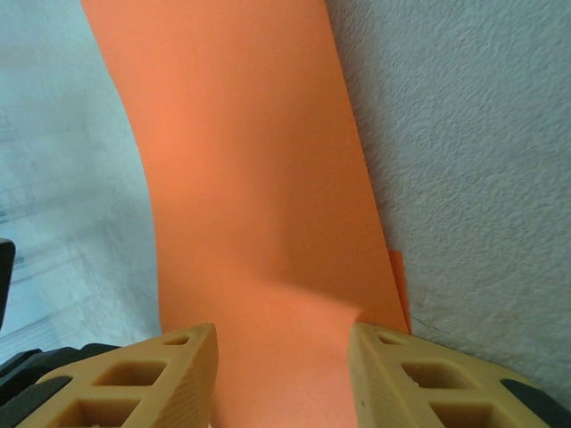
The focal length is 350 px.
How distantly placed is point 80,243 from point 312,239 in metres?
0.230

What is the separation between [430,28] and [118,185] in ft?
0.509

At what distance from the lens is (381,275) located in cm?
8.0

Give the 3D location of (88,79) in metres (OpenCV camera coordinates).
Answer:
(-0.086, -0.059, 0.155)

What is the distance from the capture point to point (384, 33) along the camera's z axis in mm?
63

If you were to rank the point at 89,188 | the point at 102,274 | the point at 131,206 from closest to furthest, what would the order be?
1. the point at 131,206
2. the point at 89,188
3. the point at 102,274

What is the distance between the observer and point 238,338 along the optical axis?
13.4cm

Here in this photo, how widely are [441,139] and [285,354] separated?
0.279ft

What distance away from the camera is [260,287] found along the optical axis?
113mm

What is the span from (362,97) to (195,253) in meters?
0.090

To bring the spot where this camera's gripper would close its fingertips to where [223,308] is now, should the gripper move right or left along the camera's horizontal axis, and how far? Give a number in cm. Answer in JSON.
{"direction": "left", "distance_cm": 2.4}

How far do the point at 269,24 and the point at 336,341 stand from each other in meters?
0.082

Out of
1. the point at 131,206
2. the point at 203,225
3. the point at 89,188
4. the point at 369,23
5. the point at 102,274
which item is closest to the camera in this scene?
the point at 369,23

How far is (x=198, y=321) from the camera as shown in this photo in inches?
6.02

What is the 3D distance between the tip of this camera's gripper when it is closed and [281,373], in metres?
0.035

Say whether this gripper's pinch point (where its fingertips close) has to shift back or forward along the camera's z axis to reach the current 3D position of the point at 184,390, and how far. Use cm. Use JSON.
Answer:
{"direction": "back", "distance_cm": 2.7}

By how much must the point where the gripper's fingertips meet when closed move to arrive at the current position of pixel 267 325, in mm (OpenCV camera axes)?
(-6, 4, 24)

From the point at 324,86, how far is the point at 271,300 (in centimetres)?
6.7

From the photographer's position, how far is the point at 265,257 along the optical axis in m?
0.106

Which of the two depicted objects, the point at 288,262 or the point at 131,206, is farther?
the point at 131,206

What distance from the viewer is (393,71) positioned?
0.064 meters

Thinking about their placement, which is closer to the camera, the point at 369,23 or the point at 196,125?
the point at 369,23

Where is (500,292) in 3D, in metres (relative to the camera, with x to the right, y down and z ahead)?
(0.039, 0.015, 0.063)

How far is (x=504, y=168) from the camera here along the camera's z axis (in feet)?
0.186

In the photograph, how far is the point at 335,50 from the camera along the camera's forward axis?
0.070m

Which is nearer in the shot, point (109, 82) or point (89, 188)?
point (109, 82)

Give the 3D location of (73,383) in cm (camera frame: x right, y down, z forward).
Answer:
(-3.7, 3.1, 6.2)
